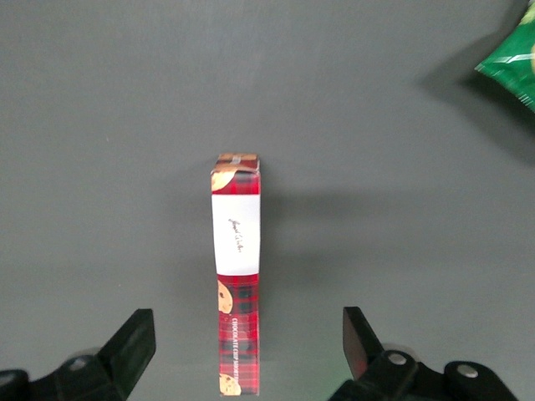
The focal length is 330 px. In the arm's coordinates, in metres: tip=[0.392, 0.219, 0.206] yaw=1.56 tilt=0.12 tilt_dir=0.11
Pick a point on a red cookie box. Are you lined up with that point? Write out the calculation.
Red cookie box: at (236, 271)
Spot straight below the gripper: (252, 225)
Error right in the picture ≈ -0.016 m
Error up in the picture ≈ -0.043 m
Picture right, in the arm's axes = (cos(yaw), sin(yaw)) = (cos(1.56), sin(1.56)) = (0.011, 1.000)
Picture up, in the arm's axes = (-sin(yaw), cos(yaw)) = (-1.000, 0.011)
Move = error right × picture right + error up × picture up = -0.016 × (0.011, 1.000) + (-0.043) × (-1.000, 0.011) = (0.043, -0.016) m
Target = tip + move = (0.392, 0.219) + (0.043, -0.016) = (0.435, 0.203) m
Distance to move = √(0.043² + (-0.016)²) = 0.046 m
Lined up (within 0.02 m)? 0.046 ≥ 0.02, so no
